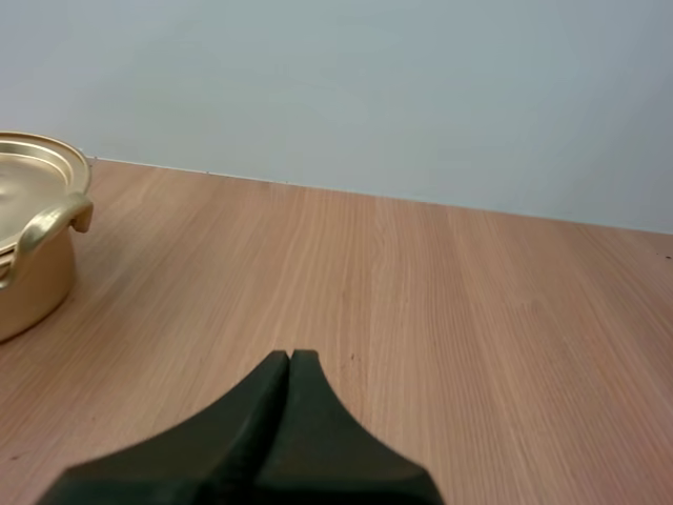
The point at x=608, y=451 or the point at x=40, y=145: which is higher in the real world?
point at x=40, y=145

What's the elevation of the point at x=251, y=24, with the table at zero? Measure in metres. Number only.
0.164

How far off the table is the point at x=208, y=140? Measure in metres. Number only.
0.041

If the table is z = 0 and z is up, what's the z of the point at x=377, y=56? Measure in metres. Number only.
0.151

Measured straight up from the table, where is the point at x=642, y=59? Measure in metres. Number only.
0.178

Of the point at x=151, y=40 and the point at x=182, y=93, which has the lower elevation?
point at x=182, y=93

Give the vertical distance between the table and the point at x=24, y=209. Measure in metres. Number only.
0.073

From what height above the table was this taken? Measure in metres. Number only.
0.220

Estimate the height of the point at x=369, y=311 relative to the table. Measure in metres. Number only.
0.000

